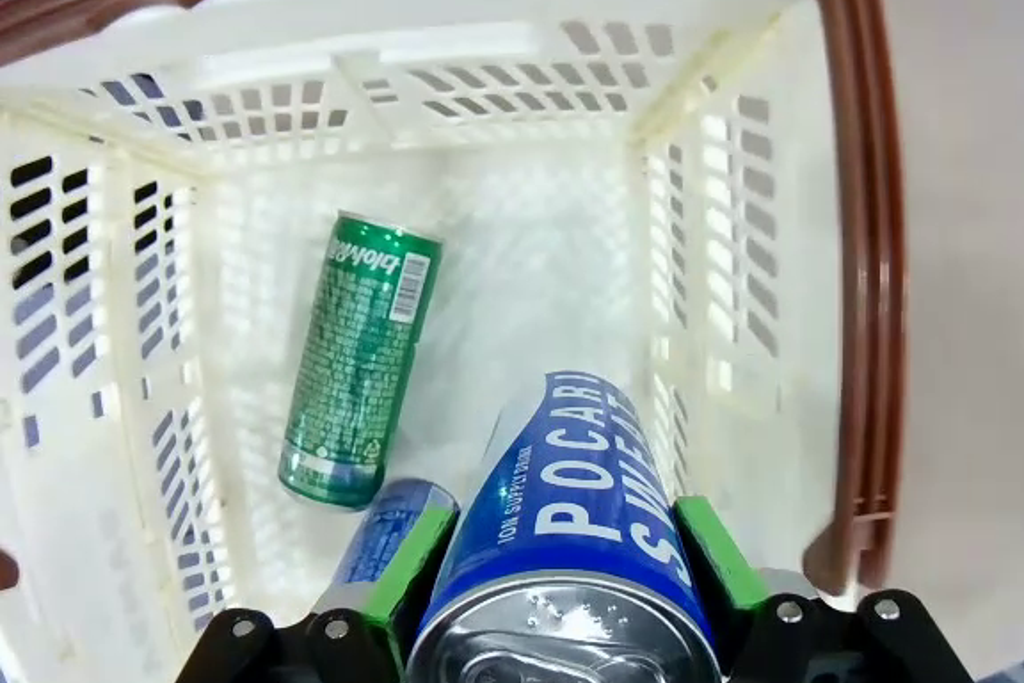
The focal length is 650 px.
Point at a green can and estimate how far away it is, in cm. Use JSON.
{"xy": [377, 278], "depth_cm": 26.3}
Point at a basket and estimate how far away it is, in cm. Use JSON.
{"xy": [630, 109], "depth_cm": 25.4}
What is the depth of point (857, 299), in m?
0.13
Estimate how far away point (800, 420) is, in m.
0.16
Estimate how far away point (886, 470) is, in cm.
13.1
